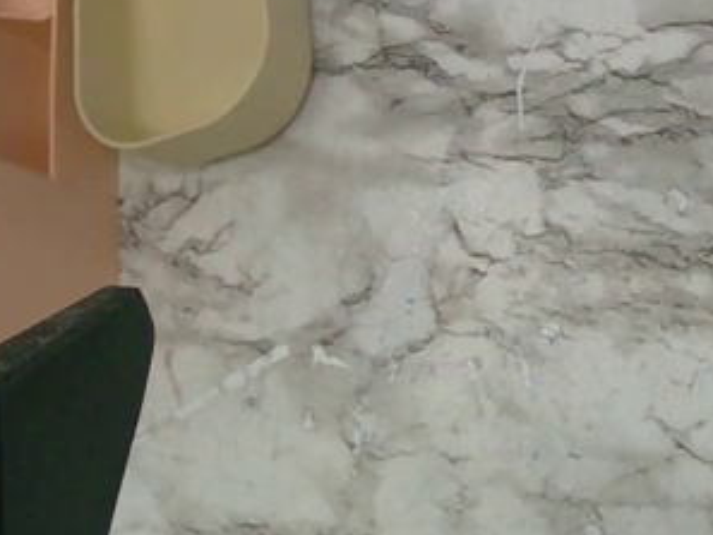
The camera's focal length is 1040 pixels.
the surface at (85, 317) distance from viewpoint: 0.13 metres
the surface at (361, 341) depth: 0.43 metres
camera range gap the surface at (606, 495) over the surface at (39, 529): 0.25 metres
